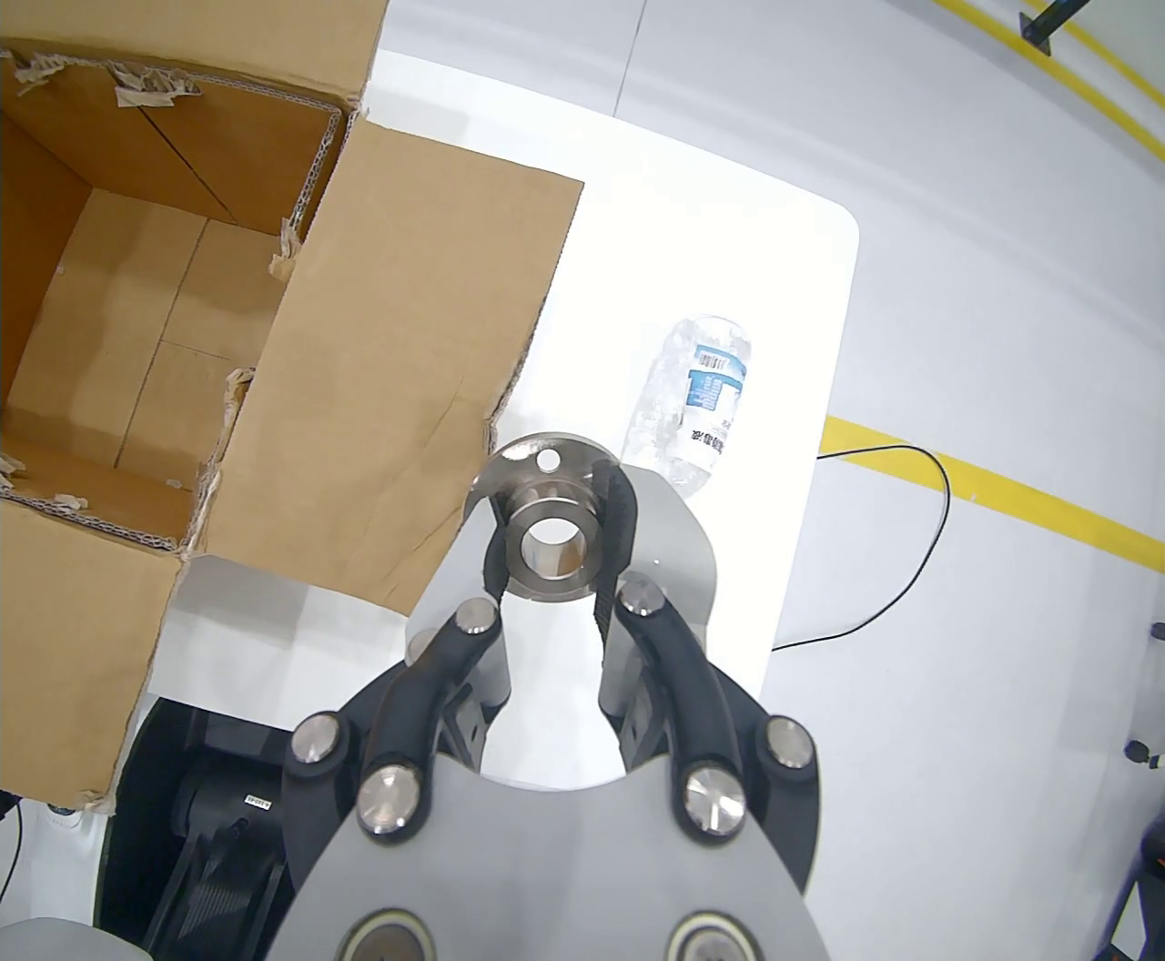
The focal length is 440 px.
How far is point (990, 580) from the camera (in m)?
1.089
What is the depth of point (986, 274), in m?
1.200
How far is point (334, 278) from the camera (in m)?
0.212
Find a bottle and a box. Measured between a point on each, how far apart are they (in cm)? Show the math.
Bottle: pixel (677, 431), depth ≈ 34.1 cm
Box: pixel (309, 429), depth ≈ 21.0 cm
Gap across the image ≈ 20.7 cm
Depth gap = 34.1 − 21.0 = 13.1 cm
Straight-line distance = √(gap across the image² + depth gap²) = √(20.7² + 13.1²) = 24.5 cm
